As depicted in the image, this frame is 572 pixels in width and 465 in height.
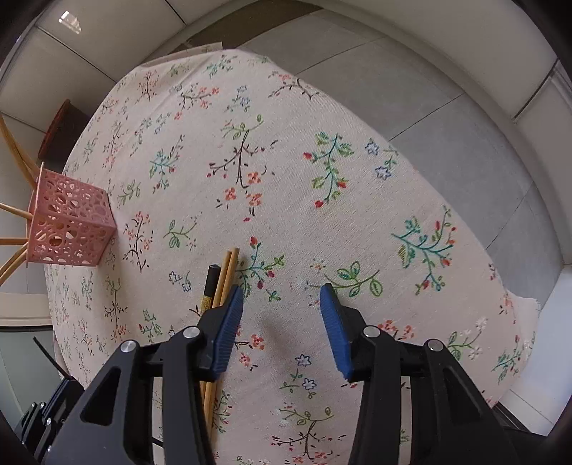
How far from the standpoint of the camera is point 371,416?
0.04 m

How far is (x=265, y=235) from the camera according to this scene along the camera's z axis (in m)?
0.14

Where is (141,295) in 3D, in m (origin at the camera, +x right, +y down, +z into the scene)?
(-0.127, 0.053, 0.165)

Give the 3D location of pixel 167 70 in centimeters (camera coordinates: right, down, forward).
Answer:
(-15.1, -21.7, 19.7)

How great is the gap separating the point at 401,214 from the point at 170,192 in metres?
0.18

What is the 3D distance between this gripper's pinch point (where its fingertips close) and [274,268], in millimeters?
19

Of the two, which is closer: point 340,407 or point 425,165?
point 340,407

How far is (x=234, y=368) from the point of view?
0.442 feet

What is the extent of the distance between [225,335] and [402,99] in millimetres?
557

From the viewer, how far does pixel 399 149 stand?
376 millimetres

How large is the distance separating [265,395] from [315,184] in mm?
150

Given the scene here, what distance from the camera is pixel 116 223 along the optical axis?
189 millimetres

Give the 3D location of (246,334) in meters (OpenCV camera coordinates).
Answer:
(-0.024, 0.065, 0.136)

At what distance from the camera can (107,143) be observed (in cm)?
21.9

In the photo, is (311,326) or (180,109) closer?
(311,326)

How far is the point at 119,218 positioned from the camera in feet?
0.62

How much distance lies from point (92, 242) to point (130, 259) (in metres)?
0.06

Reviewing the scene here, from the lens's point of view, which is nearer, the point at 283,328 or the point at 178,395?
the point at 178,395

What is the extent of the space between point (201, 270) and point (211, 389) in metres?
0.09

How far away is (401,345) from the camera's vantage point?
71 millimetres

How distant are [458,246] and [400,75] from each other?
1.770 feet

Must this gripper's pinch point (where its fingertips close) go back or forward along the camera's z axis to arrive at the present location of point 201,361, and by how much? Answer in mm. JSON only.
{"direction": "back", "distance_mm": 62}

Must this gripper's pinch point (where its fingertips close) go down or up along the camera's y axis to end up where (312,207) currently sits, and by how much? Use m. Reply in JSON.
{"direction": "up", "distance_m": 0.055}

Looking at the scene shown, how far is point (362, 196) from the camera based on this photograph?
0.13 m

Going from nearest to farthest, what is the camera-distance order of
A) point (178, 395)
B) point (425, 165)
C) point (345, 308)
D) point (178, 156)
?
point (178, 395), point (345, 308), point (178, 156), point (425, 165)

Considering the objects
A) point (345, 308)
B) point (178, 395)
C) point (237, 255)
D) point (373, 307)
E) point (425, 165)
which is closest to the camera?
point (178, 395)

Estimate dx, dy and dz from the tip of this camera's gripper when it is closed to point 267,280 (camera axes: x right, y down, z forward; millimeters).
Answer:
(-11, -9, 8)
